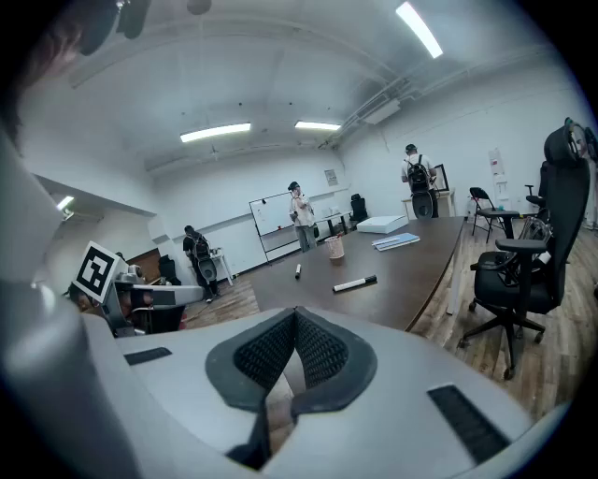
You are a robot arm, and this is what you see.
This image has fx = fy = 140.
(1) Tell me: pixel x=323, y=204 or pixel x=184, y=183, which is nearer the camera?
Solution: pixel x=184, y=183
(2) Tell me: pixel x=408, y=237 or pixel x=270, y=182, which is nearer the camera?
Solution: pixel x=408, y=237
(3) Tell me: pixel x=418, y=246 or pixel x=418, y=195, which is nearer the camera?
Solution: pixel x=418, y=246
(4) How far would I have to move to get from pixel x=408, y=237 to pixel x=389, y=132 in a straight line? I need it in m. A rough figure will do.
Solution: 4.2
(5) Tell me the distance between pixel x=323, y=204 and pixel x=418, y=246. I need it in m. A rough figure will do.
Solution: 4.2
(6) What's the distance to pixel x=389, y=132 from the camera position? I need it in m. A rough figure will do.
Solution: 3.0
